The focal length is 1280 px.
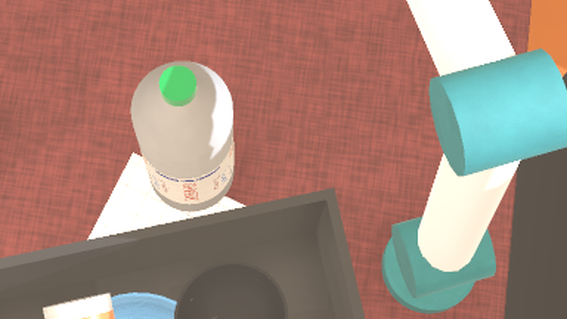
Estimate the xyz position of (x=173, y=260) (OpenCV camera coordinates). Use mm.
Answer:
(-110, 101, 1288)

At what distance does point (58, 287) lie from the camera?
1290 millimetres

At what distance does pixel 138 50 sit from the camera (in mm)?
1359

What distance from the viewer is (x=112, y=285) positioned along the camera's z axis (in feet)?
4.255

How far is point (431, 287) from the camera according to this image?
3.889 ft

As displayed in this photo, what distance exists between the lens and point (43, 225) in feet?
4.305

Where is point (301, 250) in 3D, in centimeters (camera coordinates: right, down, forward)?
(1.9, 9.2, 131.1)

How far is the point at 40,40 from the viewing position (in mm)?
1358

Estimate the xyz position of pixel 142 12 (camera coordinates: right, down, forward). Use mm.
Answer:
(-152, -158, 1369)

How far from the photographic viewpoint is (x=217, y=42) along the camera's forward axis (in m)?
1.364

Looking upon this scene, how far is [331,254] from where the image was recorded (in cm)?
120.9

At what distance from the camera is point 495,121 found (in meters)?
0.850
